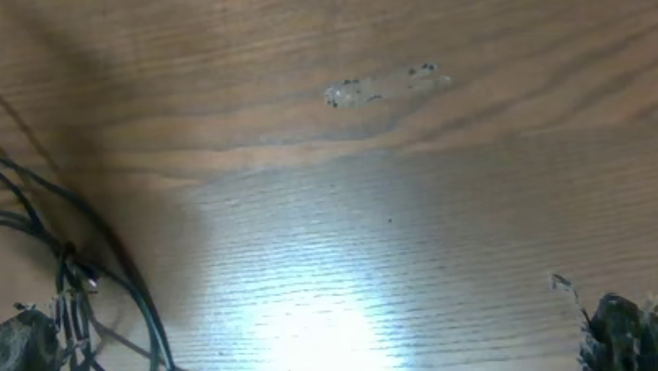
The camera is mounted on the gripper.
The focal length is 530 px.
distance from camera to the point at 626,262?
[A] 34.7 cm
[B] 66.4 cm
[A]
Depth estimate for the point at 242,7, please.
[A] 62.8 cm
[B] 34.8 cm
[B]
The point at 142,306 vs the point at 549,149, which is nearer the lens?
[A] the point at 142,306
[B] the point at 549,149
[B]
